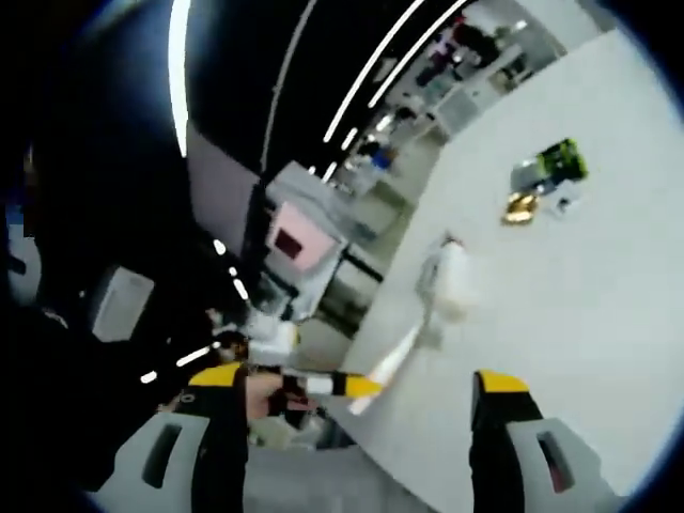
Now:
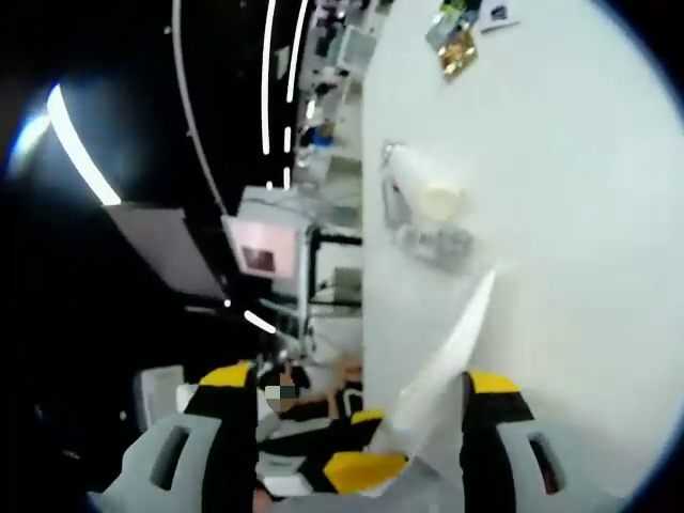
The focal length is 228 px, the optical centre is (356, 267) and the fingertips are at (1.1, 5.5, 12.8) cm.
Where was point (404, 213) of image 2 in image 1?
[432, 291]
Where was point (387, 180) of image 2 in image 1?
[433, 258]
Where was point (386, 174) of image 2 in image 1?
[434, 254]
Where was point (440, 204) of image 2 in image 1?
[458, 306]
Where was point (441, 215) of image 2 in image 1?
[455, 312]
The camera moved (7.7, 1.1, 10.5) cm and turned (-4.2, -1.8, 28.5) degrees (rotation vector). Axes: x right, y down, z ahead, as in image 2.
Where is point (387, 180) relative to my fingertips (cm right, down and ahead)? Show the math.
In image 1: (433, 258)
Lens distortion: small
With the camera's turn undone = (433, 258) rotated by (4.2, 1.8, -28.5) degrees = (424, 203)
Disparity in x = 424 − 387 = 37 px
Pixels from centre = 424 − 356 = 68 px
Depth = (focal length × move right − pixels from centre × move ahead) / disparity = (228 × 7.7 − 68 × 10.5) / 37 = (1755.6 − 714) / 37 = 1041.6 / 37 = 28.2 cm
Right of the camera ≈ 4.1 cm
Down from the camera ≈ -11.5 cm
Offset = (right, down, depth) − fingertips = (4.1, -11.5, 28.2) − (1.1, 5.5, 12.8) = (3.0, -17.0, 15.4) cm
Would the fingertips close on that exact spot? no
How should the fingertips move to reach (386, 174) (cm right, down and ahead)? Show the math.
In image 1: (434, 254)
Lens distortion: small
With the camera's turn undone = (434, 254) rotated by (4.2, 1.8, -28.5) degrees = (423, 199)
Disparity in x = 423 − 386 = 37 px
Pixels from centre = 423 − 356 = 67 px
Depth = (focal length × move right − pixels from centre × move ahead) / disparity = (228 × 7.7 − 67 × 10.5) / 37 = (1755.6 − 703.5) / 37 = 1052.1 / 37 = 28.4 cm
Right of the camera ≈ 4.1 cm
Down from the camera ≈ -12.4 cm
Offset = (right, down, depth) − fingertips = (4.1, -12.4, 28.4) − (1.1, 5.5, 12.8) = (3.0, -17.9, 15.6) cm
Would the fingertips close on that exact spot? no
